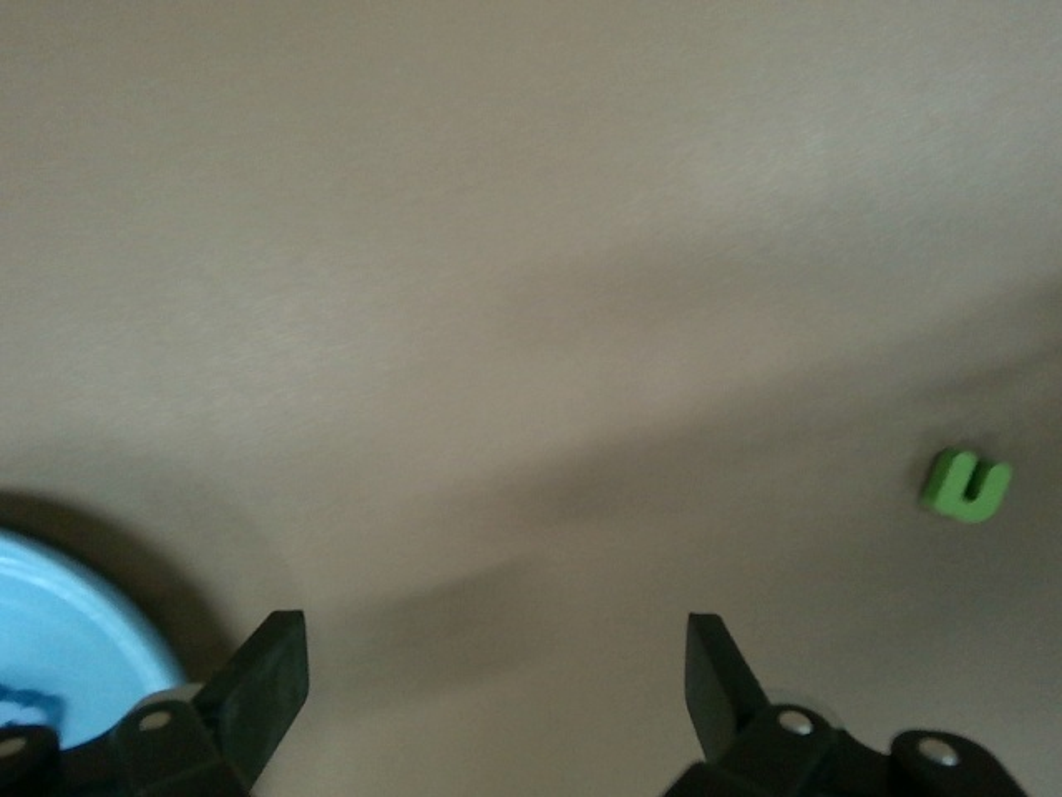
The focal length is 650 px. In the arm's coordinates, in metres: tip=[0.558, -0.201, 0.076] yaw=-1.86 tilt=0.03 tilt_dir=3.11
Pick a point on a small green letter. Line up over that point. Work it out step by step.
Small green letter: at (964, 490)
Where the gripper would land: (507, 543)
Gap right in the image ≈ 0.174 m
Gap up in the image ≈ 0.018 m
Image right, in the arm's axes = (cos(yaw), sin(yaw)) = (cos(-1.86), sin(-1.86)) = (-0.285, -0.958)
Image up, in the arm's axes = (-sin(yaw), cos(yaw)) = (0.958, -0.285)
Move = gap right · image right + gap up · image up = 0.174 · (-0.285, -0.958) + 0.018 · (0.958, -0.285) = (-0.032, -0.172) m
New position = tip + move = (0.558, -0.201) + (-0.032, -0.172) = (0.526, -0.373) m
Distance to move = √((-0.032)² + (-0.172)²) = 0.175 m
Lined up before the move (within 0.02 m)? 0.175 ≥ 0.02, so no
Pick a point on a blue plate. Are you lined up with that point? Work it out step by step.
Blue plate: at (83, 655)
Where the gripper would land: (507, 543)
Gap right in the image ≈ -0.165 m
Gap up in the image ≈ -0.040 m
Image right, in the arm's axes = (cos(yaw), sin(yaw)) = (cos(-1.86), sin(-1.86)) = (-0.285, -0.958)
Image up, in the arm's axes = (-sin(yaw), cos(yaw)) = (0.958, -0.285)
Move = gap right · image right + gap up · image up = -0.165 · (-0.285, -0.958) + (-0.040) · (0.958, -0.285) = (0.009, 0.169) m
New position = tip + move = (0.558, -0.201) + (0.009, 0.169) = (0.567, -0.032) m
Distance to move = √(0.009² + 0.169²) = 0.169 m
Lined up (within 0.02 m)? 0.169 ≥ 0.02, so no
